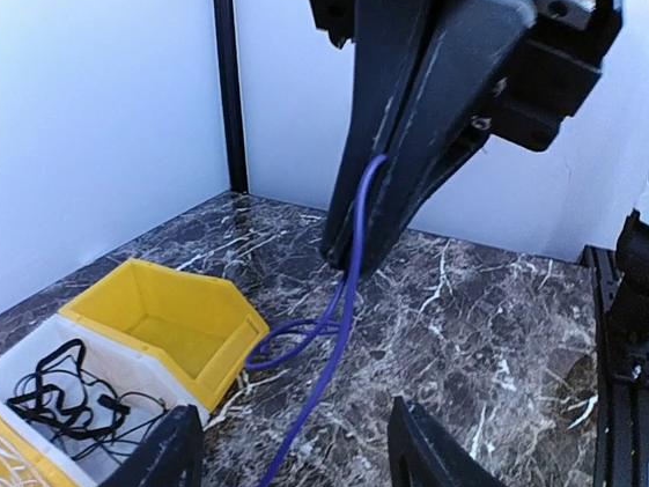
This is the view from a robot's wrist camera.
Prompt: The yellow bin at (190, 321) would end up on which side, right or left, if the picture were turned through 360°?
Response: left

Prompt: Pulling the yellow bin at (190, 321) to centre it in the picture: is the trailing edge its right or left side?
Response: left

